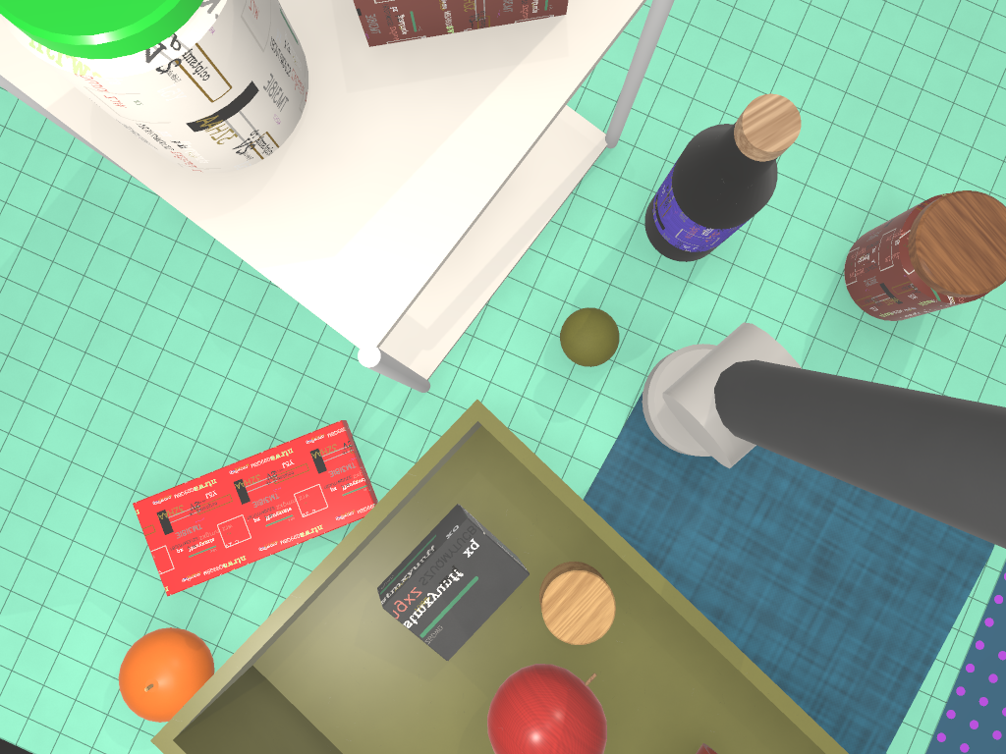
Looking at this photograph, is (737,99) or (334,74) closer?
(334,74)

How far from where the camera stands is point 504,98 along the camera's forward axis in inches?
16.72

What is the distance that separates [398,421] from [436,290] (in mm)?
101

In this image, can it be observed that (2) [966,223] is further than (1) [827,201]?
No

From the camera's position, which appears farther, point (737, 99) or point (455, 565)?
point (737, 99)

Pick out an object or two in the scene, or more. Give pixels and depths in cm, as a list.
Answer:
- jar (929, 257): 58.6 cm
- cylinder (577, 603): 64.6 cm

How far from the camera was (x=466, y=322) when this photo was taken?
0.700 meters

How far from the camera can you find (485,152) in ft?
1.389

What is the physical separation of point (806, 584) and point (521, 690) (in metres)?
0.228

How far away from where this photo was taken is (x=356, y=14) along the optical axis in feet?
1.401

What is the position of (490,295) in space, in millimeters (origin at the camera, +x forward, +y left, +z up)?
(701, 9, 61)

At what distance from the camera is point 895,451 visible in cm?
35.7

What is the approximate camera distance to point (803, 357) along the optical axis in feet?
2.317

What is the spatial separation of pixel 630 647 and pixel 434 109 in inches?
16.95

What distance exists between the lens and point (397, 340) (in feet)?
2.294

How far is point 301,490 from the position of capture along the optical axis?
2.226ft

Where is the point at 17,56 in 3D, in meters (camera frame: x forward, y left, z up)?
(0.426, 0.218, 0.144)

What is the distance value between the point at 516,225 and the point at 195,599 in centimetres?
36.3
